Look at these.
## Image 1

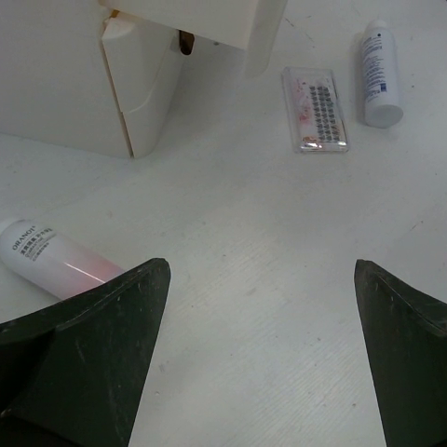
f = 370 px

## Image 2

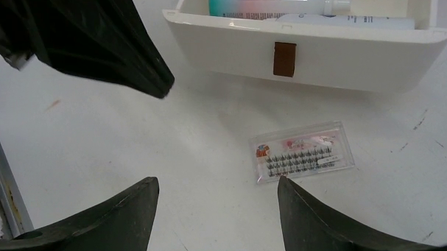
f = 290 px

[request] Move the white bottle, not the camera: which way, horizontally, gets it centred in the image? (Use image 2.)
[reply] left
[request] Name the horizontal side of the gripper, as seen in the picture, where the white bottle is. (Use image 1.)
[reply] left
